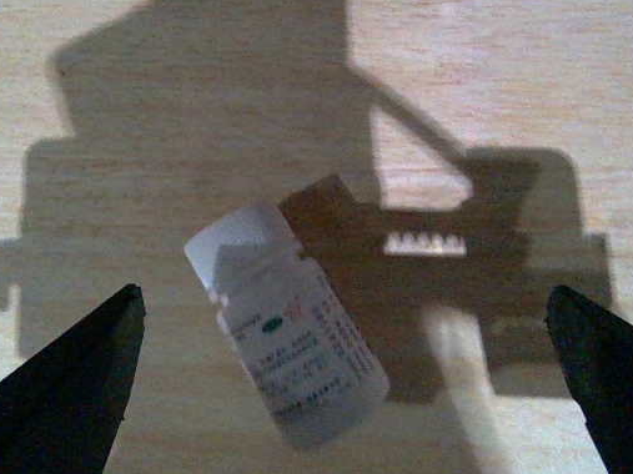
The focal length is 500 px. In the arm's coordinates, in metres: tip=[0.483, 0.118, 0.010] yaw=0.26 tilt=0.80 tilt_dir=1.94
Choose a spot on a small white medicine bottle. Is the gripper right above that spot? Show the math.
Small white medicine bottle: at (285, 324)
Where the gripper would land: (342, 307)
Offset right in the image: about -0.011 m
Offset up in the image: about -0.004 m
Image right, in the arm's axes = (cos(yaw), sin(yaw)) = (cos(0.26), sin(0.26)) = (0.966, 0.257)
Image up, in the arm's axes = (-sin(yaw), cos(yaw)) = (-0.257, 0.966)
Move = offset right * image right + offset up * image up = -0.011 * (0.966, 0.257) + (-0.004) * (-0.257, 0.966) = (-0.010, -0.007) m
Goal = tip + move = (0.483, 0.118) + (-0.010, -0.007) = (0.473, 0.111) m
Length of the move = sqrt((-0.010)^2 + (-0.007)^2) = 0.012 m
Lined up (within 0.02 m)? 0.012 < 0.02, so yes
